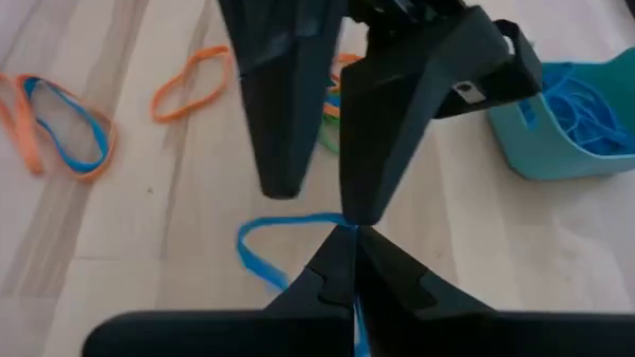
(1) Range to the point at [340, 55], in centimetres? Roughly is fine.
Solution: I'd estimate 29 cm.
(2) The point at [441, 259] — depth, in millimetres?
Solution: 231 mm, roughly.
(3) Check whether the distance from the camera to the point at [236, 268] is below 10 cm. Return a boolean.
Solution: false
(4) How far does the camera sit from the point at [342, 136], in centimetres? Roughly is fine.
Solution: Approximately 12 cm.
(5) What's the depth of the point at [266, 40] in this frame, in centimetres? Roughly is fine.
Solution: I'd estimate 9 cm.
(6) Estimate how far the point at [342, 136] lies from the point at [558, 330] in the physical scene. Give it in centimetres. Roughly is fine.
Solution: The distance is about 10 cm.
